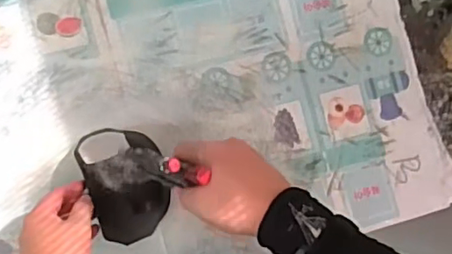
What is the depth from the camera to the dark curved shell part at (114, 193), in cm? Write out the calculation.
Edge pixels: (105, 128), (144, 238)
Real size across the line of sight ≈ 14.2 cm
Apparent size = √((144 - 105)² + (238 - 128)²) = 117 px
Focal length ≈ 560 px
Distance = focal length · real size / apparent size = 560 · 14.2 / 117 = 68.0 cm
